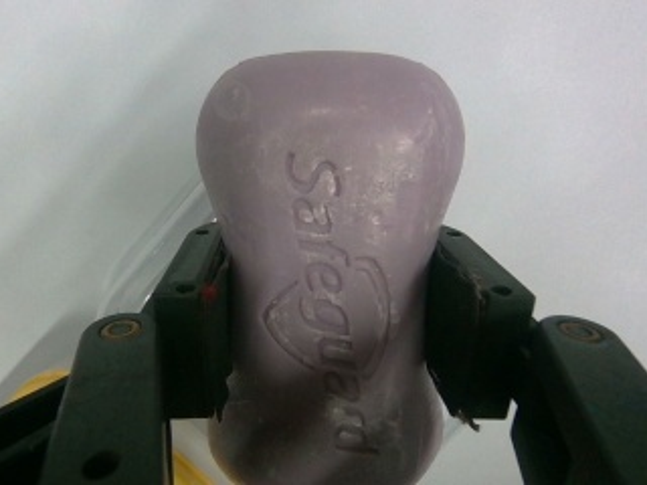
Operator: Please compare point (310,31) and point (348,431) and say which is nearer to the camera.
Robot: Point (348,431) is closest.
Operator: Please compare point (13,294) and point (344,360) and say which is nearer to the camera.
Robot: Point (344,360) is closest.
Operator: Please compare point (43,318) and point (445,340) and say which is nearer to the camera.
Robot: Point (445,340) is closest.
